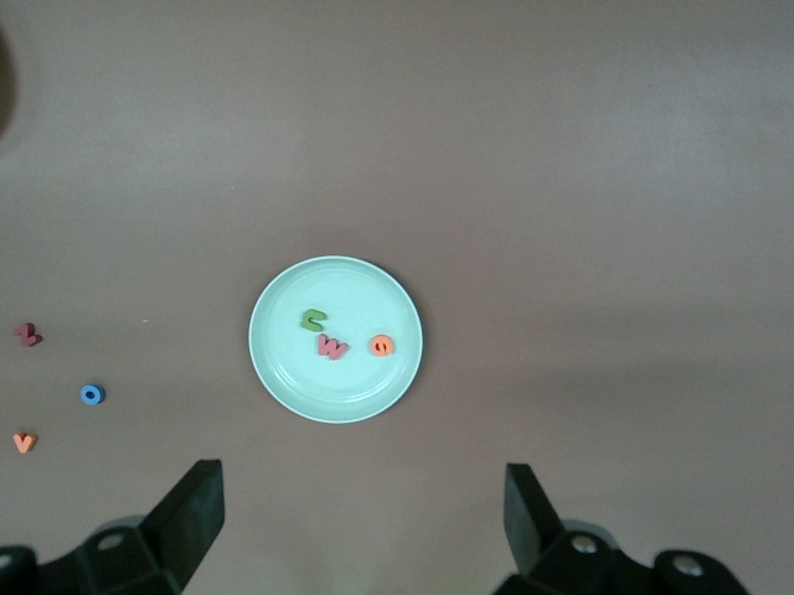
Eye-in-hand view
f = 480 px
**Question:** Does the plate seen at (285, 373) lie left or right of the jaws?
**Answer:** Left

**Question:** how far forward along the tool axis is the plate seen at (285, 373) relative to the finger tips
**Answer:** 40.3 centimetres

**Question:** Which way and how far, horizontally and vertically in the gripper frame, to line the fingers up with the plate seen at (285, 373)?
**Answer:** Left 12.1 centimetres and down 7.6 centimetres

